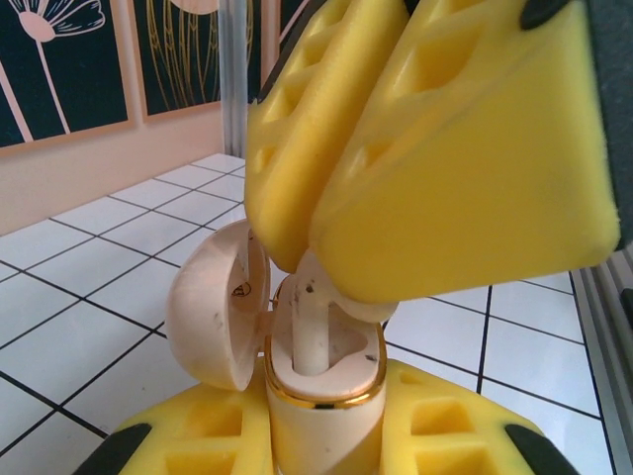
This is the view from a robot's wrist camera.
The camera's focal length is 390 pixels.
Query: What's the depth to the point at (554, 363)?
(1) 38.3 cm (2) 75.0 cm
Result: 1
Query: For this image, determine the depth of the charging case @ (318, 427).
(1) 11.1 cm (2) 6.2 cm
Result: 2
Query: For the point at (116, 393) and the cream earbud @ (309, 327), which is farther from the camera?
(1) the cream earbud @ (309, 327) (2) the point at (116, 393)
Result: 2
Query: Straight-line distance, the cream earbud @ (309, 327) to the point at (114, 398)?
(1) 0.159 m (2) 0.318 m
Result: 2
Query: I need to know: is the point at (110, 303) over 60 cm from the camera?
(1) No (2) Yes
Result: 1
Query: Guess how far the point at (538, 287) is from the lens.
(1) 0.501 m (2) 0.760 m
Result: 1
